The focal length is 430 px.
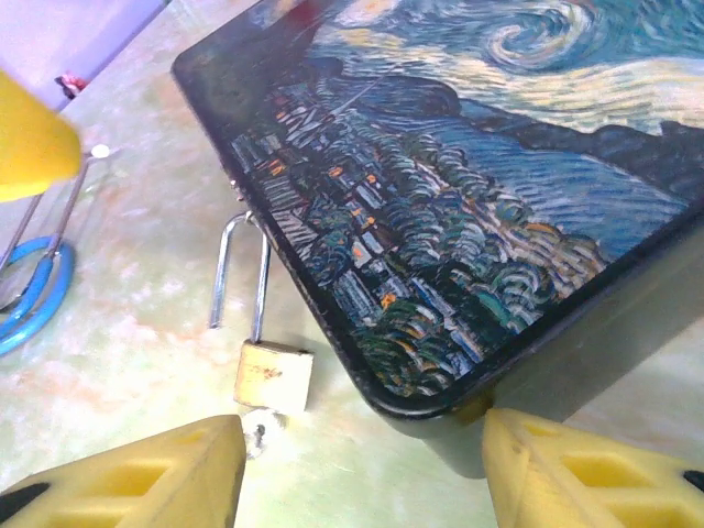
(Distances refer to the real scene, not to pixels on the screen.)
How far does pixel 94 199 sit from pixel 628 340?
0.40m

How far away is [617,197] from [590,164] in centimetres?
1.2

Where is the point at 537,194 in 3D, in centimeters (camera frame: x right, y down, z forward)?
(4.3, -1.7, 10.0)

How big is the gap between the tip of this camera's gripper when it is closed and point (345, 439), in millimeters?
87

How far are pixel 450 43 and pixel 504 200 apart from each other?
7.5 centimetres

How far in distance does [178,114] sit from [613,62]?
0.38 metres

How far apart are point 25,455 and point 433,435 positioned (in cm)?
25.2

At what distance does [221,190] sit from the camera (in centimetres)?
30.4

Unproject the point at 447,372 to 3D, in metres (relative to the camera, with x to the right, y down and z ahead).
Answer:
(0.019, 0.022, 0.088)

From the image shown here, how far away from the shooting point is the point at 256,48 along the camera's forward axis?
204 millimetres

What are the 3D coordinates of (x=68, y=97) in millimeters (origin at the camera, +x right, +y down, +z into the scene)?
(-416, -243, 615)

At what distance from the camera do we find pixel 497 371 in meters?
0.09

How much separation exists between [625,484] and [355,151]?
10.6 cm

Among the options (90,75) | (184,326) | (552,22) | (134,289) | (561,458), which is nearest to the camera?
(561,458)

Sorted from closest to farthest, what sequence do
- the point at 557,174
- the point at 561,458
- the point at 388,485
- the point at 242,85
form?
the point at 561,458 < the point at 557,174 < the point at 388,485 < the point at 242,85

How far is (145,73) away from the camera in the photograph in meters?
0.50

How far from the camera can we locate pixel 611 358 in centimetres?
12.0

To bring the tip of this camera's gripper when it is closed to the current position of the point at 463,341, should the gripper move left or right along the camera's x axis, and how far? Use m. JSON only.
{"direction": "right", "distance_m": 0.021}

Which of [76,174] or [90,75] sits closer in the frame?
[76,174]

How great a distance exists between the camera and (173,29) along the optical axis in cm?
55.6

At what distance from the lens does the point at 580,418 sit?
146 millimetres

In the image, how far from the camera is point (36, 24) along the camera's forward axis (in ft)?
1.88

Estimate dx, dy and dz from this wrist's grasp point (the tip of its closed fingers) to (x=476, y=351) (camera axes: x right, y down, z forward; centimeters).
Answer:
(2.3, -1.9, -0.5)

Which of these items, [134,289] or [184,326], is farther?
[134,289]

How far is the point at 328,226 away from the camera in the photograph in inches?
4.75

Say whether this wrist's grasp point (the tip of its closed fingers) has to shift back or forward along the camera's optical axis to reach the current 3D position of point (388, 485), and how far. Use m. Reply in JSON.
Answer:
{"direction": "forward", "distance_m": 0.064}
